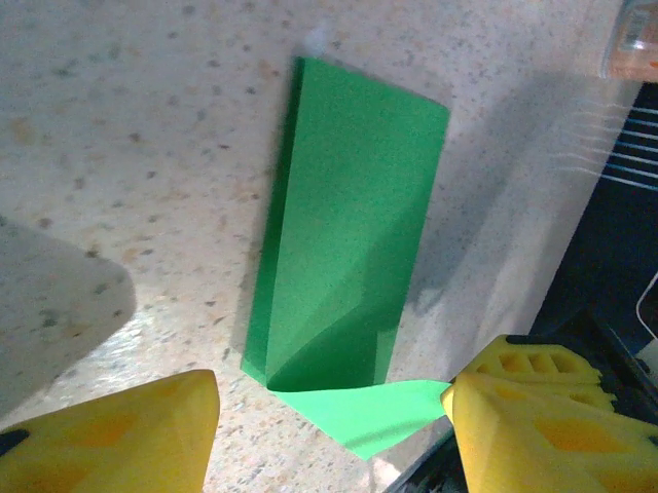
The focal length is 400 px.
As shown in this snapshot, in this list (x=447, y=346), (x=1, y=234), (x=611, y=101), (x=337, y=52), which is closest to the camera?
(x=1, y=234)

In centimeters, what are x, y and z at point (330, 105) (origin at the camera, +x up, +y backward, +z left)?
(4.1, -11.6, 0.0)

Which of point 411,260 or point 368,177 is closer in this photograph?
point 368,177

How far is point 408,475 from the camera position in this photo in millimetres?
392

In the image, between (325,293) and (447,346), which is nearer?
(325,293)

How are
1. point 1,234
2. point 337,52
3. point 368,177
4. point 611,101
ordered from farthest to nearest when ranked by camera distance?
1. point 611,101
2. point 368,177
3. point 337,52
4. point 1,234

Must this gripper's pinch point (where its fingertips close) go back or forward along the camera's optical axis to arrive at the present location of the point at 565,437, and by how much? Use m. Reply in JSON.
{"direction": "back", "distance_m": 0.022}

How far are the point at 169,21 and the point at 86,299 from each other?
0.197 feet

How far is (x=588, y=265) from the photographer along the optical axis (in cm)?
66.0

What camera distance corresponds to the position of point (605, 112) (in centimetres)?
44.6

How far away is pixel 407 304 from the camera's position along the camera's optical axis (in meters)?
0.223

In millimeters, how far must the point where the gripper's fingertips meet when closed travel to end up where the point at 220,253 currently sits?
47

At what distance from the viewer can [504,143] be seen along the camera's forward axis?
0.240 metres

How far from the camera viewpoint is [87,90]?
0.235ft

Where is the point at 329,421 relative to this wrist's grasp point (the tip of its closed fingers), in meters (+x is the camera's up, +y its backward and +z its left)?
(-0.039, -0.073, 0.001)

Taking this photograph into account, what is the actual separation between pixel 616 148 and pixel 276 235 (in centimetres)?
72.0

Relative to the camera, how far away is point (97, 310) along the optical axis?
89 millimetres

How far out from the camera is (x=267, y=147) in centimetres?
10.7

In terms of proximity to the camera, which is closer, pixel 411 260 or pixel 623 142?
pixel 411 260

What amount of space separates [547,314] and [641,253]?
17.0 cm

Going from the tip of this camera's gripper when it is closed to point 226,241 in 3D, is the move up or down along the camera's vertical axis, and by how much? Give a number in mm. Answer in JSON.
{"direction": "up", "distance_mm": 35}

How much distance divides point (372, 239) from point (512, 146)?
153 mm

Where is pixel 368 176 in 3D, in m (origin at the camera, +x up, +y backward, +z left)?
(0.024, -0.140, -0.014)

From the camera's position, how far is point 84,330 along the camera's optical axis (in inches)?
3.47

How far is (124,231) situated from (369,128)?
0.082 meters

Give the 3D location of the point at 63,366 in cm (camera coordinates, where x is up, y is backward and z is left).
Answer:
(-2.7, -8.8, 5.9)

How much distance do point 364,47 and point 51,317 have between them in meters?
0.108
